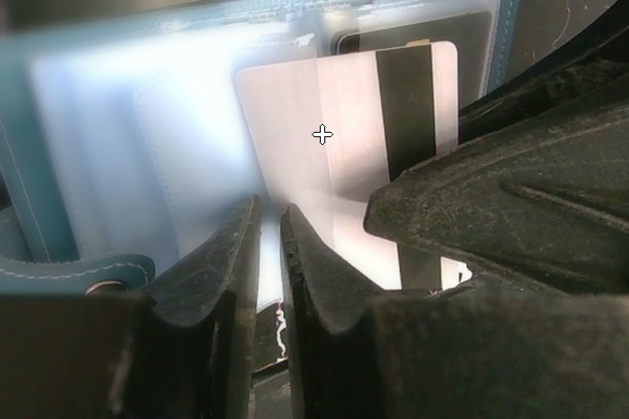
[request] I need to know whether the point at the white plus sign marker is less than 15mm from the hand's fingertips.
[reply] no
